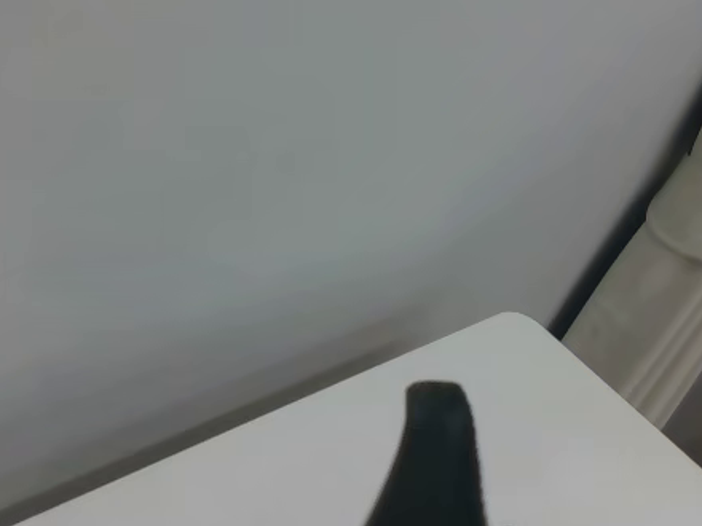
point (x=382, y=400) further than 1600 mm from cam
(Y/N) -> N.
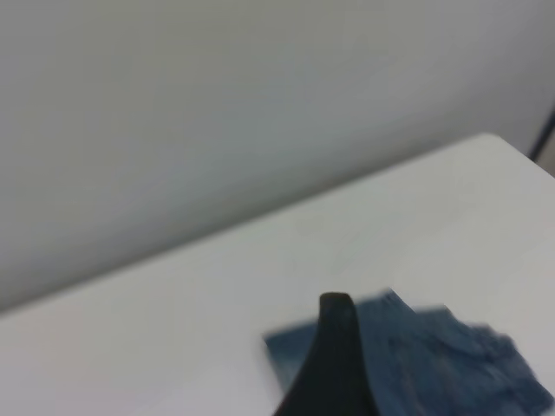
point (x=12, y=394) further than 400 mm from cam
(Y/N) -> Y.
